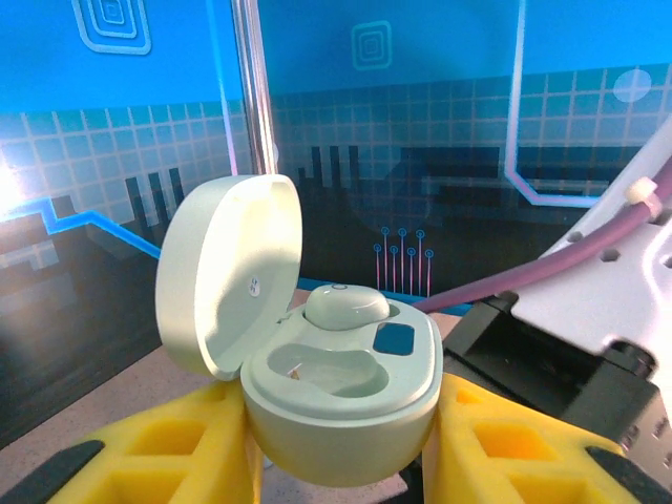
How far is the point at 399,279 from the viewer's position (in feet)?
2.82

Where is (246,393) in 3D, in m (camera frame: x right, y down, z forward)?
(-0.017, 0.027, 0.079)

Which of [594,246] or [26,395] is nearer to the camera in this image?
[594,246]

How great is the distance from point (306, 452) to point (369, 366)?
0.02 meters

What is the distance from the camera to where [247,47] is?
80.6 cm

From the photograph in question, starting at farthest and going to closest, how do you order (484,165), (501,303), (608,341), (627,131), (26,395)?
(484,165) → (627,131) → (26,395) → (501,303) → (608,341)

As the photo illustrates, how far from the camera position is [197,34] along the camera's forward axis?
28.74 inches

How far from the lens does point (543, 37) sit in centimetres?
60.3

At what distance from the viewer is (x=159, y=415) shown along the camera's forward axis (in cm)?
7.2

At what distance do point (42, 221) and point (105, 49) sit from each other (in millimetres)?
264

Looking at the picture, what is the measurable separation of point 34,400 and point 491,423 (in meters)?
0.67

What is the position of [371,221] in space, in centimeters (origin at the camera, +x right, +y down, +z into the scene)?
(7.3, -6.2, 84.4)

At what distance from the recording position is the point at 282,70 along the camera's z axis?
0.82 m

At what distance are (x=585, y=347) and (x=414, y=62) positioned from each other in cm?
67.5

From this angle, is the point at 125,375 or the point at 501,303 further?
the point at 125,375

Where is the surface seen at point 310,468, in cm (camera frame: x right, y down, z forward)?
(-0.5, 4.1, 7.6)

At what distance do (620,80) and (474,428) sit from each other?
0.69 meters

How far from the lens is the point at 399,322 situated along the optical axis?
96 mm

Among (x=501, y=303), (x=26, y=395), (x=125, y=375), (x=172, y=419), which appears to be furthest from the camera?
(x=125, y=375)

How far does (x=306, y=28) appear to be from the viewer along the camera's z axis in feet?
2.52

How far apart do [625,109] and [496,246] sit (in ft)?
0.92

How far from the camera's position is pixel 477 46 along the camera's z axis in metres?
0.65

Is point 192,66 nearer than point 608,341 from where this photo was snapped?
No
